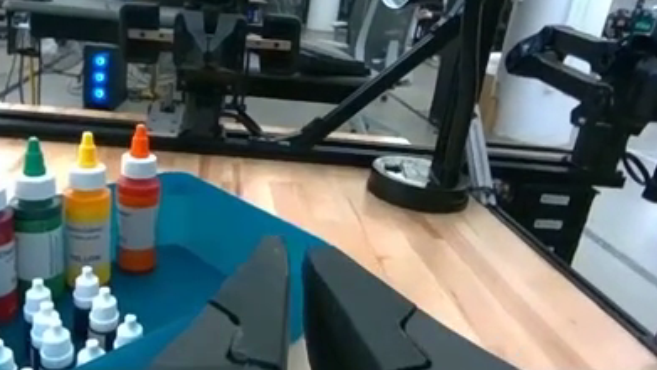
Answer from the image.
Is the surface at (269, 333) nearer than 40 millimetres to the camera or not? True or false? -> false
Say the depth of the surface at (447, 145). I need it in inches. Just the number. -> 27.9
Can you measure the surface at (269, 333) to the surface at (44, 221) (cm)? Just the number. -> 34.9
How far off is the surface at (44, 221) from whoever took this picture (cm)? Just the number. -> 35.9
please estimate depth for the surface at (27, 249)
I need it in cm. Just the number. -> 35.7
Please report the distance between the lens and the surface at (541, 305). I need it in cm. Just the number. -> 52.6
